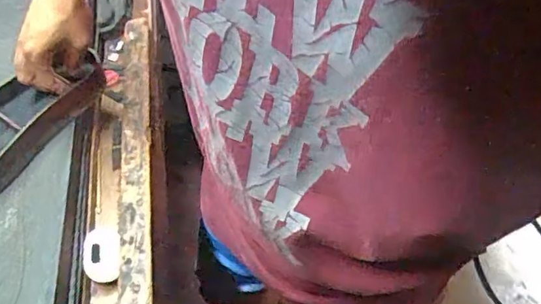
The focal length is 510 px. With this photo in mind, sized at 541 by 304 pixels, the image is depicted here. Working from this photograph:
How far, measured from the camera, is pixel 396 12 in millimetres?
230

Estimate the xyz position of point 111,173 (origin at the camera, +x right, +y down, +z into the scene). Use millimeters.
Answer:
(-202, 27, 637)

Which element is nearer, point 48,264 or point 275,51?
point 275,51

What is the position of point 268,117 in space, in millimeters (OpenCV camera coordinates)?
(-1, -24, 354)

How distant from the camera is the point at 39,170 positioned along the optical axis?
58.0cm

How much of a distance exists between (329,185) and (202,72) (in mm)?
125

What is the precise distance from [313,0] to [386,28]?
0.040 metres

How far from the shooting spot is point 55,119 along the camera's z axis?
1.973 feet

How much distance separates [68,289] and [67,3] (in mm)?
308

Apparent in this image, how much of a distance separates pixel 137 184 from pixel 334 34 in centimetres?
38.7

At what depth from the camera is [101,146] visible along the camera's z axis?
2.167ft

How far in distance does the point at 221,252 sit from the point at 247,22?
1.647 ft

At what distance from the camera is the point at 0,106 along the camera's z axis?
0.596 m

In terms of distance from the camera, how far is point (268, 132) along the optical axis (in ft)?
1.198

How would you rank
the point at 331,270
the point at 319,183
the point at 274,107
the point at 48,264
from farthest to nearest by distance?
the point at 48,264 → the point at 331,270 → the point at 319,183 → the point at 274,107

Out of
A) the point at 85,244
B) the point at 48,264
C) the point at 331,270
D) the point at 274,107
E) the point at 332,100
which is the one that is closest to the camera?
the point at 332,100

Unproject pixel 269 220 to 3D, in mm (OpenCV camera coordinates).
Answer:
(-1, 56, 420)

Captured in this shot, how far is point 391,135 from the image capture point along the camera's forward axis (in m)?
0.290

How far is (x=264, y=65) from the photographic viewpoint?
12.58 inches

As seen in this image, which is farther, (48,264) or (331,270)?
(48,264)

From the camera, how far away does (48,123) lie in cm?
59.4
